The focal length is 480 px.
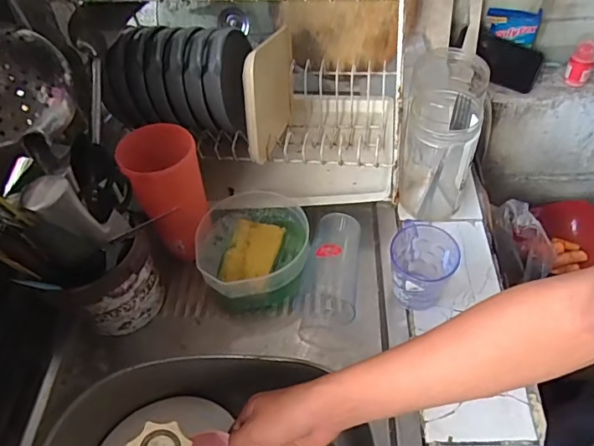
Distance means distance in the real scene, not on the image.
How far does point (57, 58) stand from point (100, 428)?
0.438m

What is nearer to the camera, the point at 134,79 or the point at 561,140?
the point at 134,79

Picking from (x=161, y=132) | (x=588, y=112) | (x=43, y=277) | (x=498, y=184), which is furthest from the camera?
(x=498, y=184)

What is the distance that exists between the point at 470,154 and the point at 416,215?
12.6 cm

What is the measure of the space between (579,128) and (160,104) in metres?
0.763

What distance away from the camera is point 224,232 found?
667 millimetres

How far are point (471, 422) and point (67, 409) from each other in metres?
0.459

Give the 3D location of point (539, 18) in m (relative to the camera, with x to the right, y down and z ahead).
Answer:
(0.434, -0.366, 0.840)

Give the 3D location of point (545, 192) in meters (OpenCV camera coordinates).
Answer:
(0.554, -0.068, 1.041)

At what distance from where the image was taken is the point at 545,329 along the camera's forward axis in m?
0.348

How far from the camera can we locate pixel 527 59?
0.848m

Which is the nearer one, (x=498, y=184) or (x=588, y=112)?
(x=588, y=112)

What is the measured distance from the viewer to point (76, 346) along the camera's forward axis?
635 millimetres

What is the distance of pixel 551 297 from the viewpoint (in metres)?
0.351

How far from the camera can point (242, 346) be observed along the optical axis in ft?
1.990

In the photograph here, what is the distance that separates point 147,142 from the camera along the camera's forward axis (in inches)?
24.63

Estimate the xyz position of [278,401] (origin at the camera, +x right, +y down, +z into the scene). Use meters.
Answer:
(-0.016, 0.161, 0.439)

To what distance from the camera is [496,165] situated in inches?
38.73

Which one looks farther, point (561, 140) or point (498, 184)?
point (498, 184)

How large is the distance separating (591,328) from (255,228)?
1.391 ft

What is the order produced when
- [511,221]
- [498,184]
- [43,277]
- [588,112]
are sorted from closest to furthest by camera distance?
[43,277] → [511,221] → [588,112] → [498,184]

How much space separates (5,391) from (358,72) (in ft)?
2.124

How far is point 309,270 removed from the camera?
0.609m
